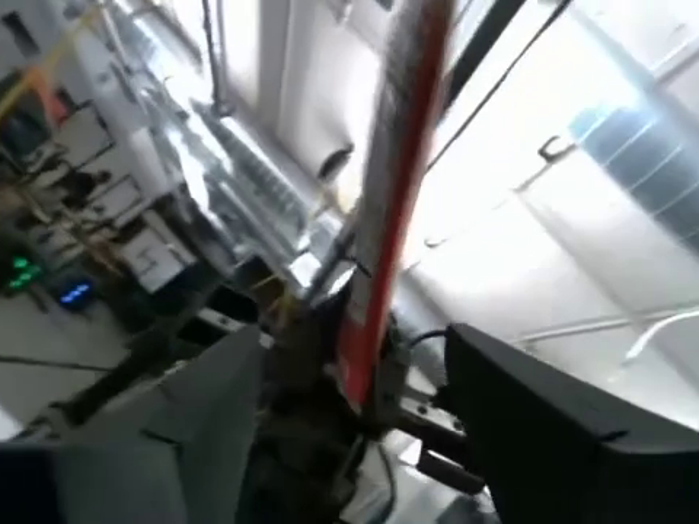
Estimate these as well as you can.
From the viewpoint of this photo, the surface at (310, 242) is 4.54 metres away.
In the comparison between the surface at (624, 117) and the surface at (220, 89), the closer to the camera is the surface at (624, 117).
The depth of the surface at (530, 291) is 3.28 metres.
Between the surface at (370, 402) and the surface at (220, 89), the distance is 3.92 metres.
